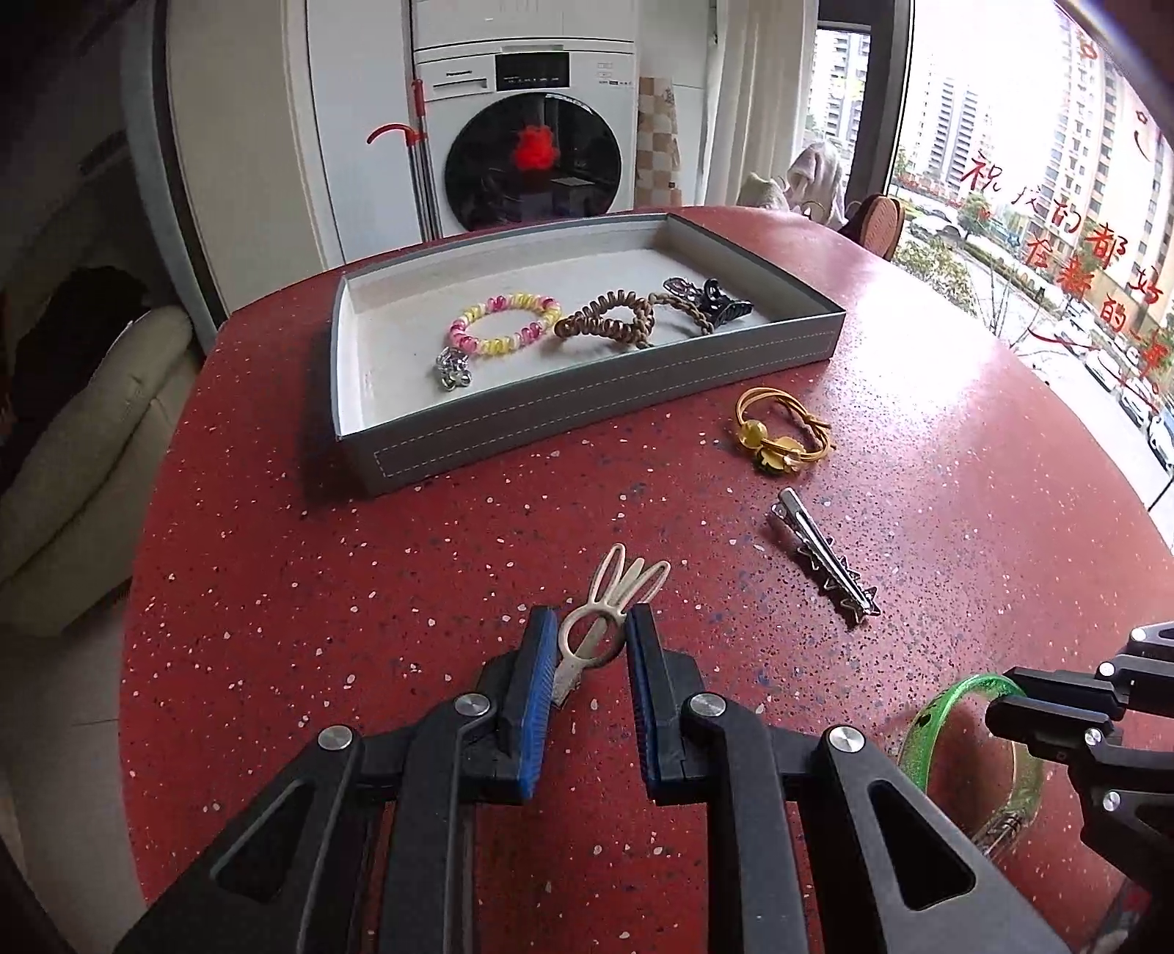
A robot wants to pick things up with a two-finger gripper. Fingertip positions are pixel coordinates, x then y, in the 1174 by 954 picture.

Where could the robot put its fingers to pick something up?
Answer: [[696, 432], [850, 437]]

